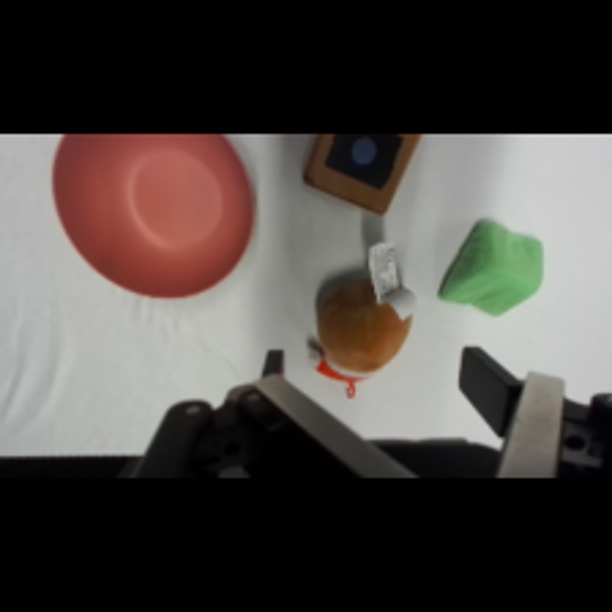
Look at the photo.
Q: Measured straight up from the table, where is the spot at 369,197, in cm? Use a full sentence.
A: Relative to the table, the height of the spot at 369,197 is 3.6 cm.
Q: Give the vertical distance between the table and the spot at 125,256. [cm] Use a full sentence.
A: Relative to the table, the height of the spot at 125,256 is 3.0 cm.
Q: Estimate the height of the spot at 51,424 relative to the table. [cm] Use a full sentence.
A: The spot at 51,424 is 0.0 cm above the table.
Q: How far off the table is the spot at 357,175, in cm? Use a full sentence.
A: The spot at 357,175 is 3.6 cm above the table.
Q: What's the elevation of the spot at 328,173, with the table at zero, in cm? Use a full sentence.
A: The spot at 328,173 is 3.6 cm above the table.
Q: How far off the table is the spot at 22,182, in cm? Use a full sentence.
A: Relative to the table, the height of the spot at 22,182 is 0.0 cm.
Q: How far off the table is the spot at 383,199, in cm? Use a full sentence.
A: Measured up from the table, the spot at 383,199 is at 3.6 cm.
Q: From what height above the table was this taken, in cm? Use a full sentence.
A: The camera is 36.4 cm above the table.
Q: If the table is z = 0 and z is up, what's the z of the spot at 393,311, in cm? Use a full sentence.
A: Measured up from the table, the spot at 393,311 is at 7.2 cm.
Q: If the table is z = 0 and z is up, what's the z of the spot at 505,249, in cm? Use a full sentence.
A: Relative to the table, the height of the spot at 505,249 is 4.0 cm.
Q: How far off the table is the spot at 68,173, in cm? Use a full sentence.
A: Measured up from the table, the spot at 68,173 is at 5.0 cm.
